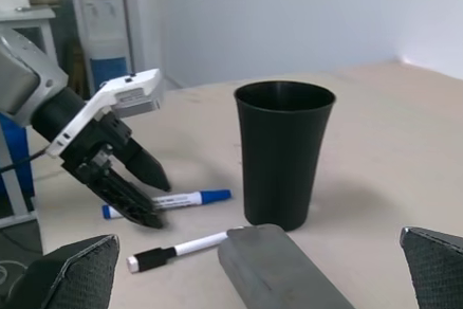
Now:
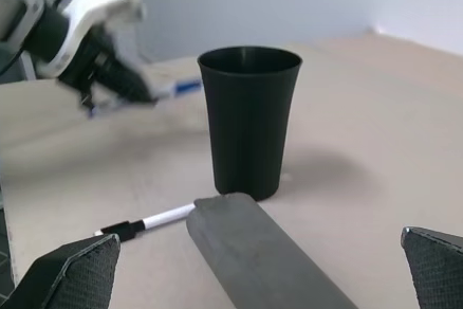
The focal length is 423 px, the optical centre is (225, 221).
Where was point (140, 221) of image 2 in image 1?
[171, 248]
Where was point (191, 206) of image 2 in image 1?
[223, 235]
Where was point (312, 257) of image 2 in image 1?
[341, 291]
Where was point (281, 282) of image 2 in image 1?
out of view
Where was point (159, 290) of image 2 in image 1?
out of view
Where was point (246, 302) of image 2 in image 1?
out of view
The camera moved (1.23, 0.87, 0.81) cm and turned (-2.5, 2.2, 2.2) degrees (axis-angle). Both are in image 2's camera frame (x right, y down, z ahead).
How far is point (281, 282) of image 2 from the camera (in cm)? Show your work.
Same point in image 1: out of view, so can't triangulate
Depth: about 25.0 cm
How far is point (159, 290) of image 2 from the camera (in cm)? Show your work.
Same point in image 1: out of view, so can't triangulate
Depth: about 28.5 cm
